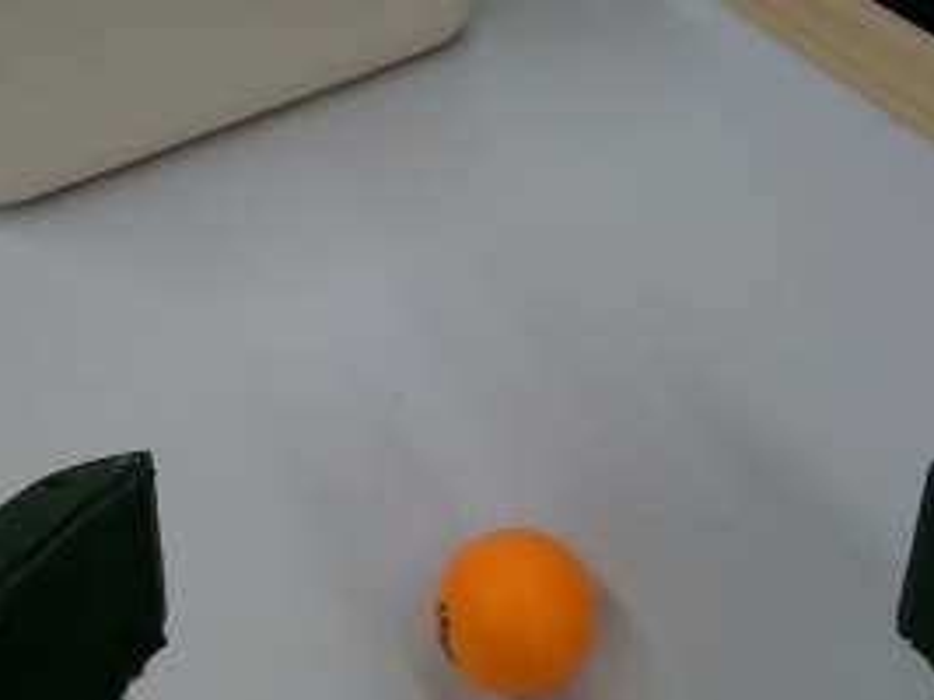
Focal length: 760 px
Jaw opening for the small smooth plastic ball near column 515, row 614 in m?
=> 0.038 meters.
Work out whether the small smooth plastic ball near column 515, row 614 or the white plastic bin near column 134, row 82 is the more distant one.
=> The white plastic bin.
